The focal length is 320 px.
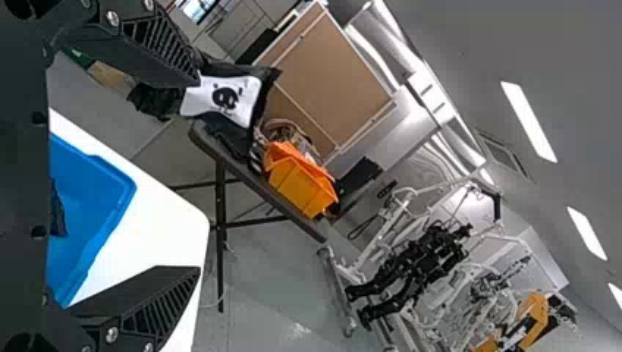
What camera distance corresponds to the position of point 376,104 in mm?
3656

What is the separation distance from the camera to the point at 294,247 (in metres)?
3.05

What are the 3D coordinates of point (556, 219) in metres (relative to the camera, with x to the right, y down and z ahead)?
(3.872, 0.720, 5.078)

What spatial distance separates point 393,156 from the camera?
499.1 cm

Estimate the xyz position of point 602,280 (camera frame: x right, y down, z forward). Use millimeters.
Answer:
(5001, 1860, 5532)

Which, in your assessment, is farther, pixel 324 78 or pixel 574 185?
pixel 574 185

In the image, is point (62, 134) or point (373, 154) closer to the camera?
point (62, 134)

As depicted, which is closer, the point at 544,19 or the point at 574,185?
the point at 544,19

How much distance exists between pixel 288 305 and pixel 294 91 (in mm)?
2132

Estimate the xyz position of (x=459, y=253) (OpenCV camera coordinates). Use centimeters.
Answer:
(130.5, 71.3, 287.8)

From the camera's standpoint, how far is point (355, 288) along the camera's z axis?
9.794ft

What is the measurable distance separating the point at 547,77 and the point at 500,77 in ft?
1.94

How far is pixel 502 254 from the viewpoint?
560.5cm

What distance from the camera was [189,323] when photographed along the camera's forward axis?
0.49 metres

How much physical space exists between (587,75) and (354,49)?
2.00m

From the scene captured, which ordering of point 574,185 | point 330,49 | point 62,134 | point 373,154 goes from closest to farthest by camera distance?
point 62,134 → point 330,49 → point 574,185 → point 373,154

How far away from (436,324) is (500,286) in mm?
1192

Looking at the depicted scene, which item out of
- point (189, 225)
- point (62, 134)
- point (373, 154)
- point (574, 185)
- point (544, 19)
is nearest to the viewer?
point (62, 134)

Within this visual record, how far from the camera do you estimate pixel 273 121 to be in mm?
3214

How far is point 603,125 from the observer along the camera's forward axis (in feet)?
9.02

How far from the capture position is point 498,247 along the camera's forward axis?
565.3 cm

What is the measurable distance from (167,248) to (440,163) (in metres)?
5.17

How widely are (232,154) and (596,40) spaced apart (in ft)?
8.59
